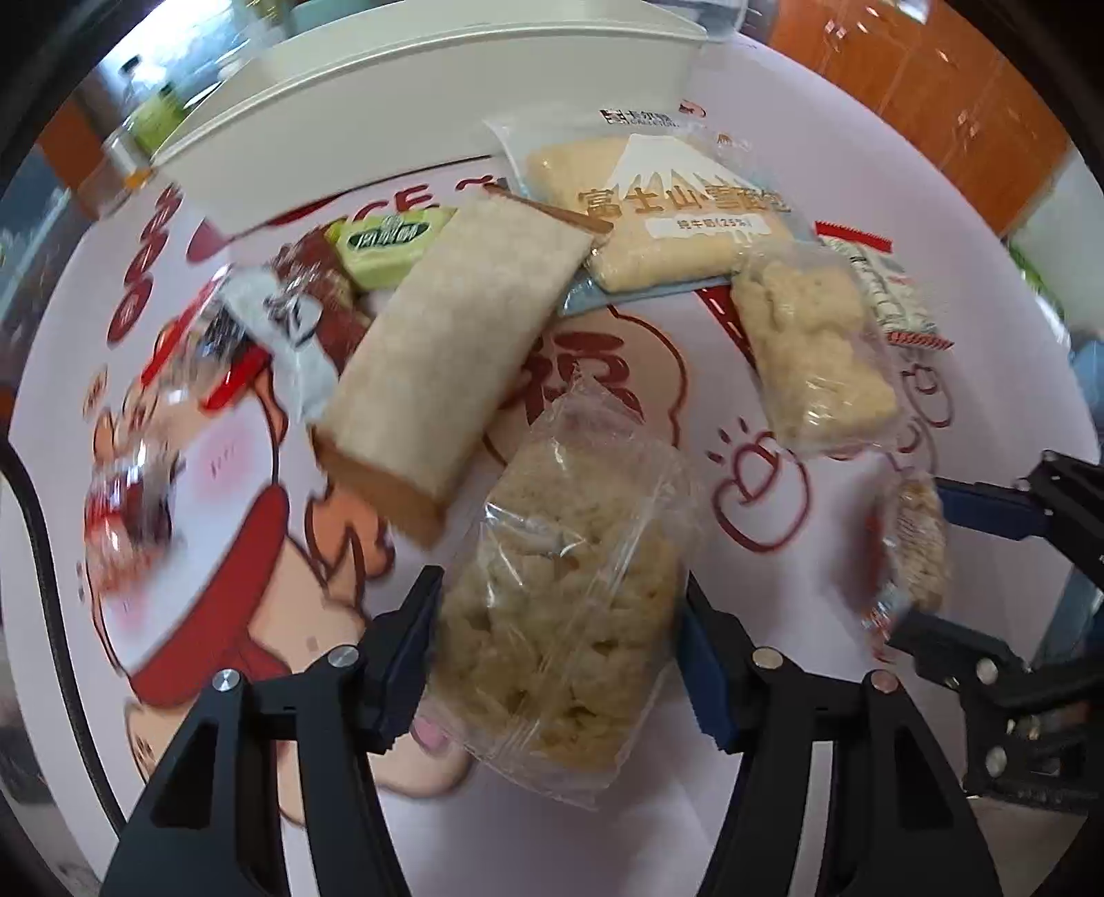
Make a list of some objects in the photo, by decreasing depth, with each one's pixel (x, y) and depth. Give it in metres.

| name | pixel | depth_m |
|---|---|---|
| green candy package | [377, 252] | 0.152 |
| yellow bread package | [685, 204] | 0.147 |
| red clear snack wrapper | [205, 352] | 0.139 |
| brown white snack wrapper | [282, 319] | 0.131 |
| beige rectangular snack package | [403, 421] | 0.128 |
| yellow bread package | [826, 379] | 0.122 |
| brown white snack wrapper | [553, 649] | 0.091 |

